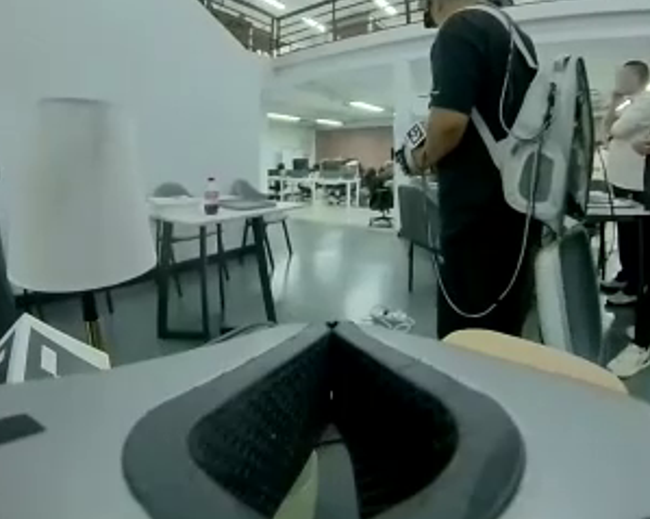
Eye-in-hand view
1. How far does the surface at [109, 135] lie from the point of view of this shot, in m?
0.26
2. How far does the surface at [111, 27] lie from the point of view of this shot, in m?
1.76
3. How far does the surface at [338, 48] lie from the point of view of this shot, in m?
4.01
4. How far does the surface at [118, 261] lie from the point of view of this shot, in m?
0.29
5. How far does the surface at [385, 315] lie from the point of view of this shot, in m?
2.02
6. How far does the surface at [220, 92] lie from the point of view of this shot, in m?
2.73
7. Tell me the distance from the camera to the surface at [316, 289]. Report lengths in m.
2.61
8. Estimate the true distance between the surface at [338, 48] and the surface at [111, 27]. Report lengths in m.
3.18
